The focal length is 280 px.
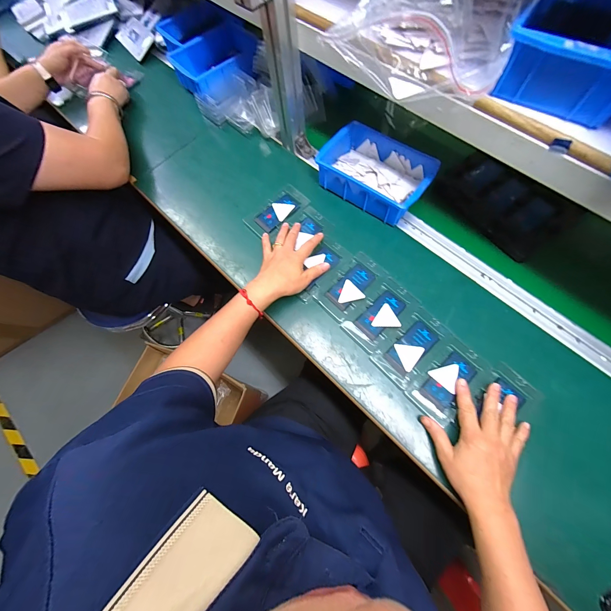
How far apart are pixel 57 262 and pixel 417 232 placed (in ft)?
2.371

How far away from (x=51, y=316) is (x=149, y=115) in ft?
3.566

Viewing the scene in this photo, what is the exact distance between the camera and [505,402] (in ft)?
1.340

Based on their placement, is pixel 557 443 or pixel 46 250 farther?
pixel 46 250

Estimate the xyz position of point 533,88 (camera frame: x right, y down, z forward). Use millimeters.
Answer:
(245, -233, 298)

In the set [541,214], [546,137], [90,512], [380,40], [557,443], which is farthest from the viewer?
[541,214]

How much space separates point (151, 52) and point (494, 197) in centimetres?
95.4

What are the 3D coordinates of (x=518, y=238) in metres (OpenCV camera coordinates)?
(0.376, -0.118, 0.490)

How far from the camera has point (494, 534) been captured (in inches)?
12.87

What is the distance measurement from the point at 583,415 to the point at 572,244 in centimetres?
31.7

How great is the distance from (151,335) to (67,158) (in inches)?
31.62

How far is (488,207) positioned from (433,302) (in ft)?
0.669

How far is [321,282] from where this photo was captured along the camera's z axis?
0.503 meters

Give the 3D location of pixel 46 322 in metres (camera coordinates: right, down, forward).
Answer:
(-1.185, 0.080, 1.271)

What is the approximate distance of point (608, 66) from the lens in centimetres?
25.1

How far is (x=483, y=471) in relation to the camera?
13.98 inches

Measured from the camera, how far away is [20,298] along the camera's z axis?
1.096 meters

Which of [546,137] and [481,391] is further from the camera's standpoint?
[481,391]

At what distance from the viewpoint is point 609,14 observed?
0.330m

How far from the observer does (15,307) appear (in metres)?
1.114

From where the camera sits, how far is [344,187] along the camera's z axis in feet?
1.752

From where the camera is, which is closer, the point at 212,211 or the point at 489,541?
the point at 489,541

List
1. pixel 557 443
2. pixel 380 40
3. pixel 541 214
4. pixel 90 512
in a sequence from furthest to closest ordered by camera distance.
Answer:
1. pixel 541 214
2. pixel 557 443
3. pixel 380 40
4. pixel 90 512
